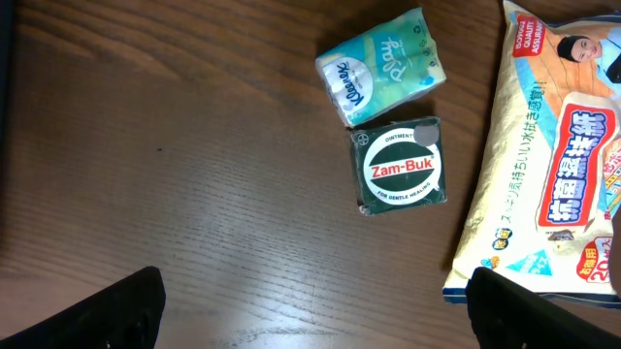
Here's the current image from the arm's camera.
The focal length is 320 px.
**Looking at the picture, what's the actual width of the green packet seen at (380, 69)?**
Roughly 2.0 in

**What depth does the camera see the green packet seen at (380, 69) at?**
Roughly 8.0 in

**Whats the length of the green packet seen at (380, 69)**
Roughly 3.0 in

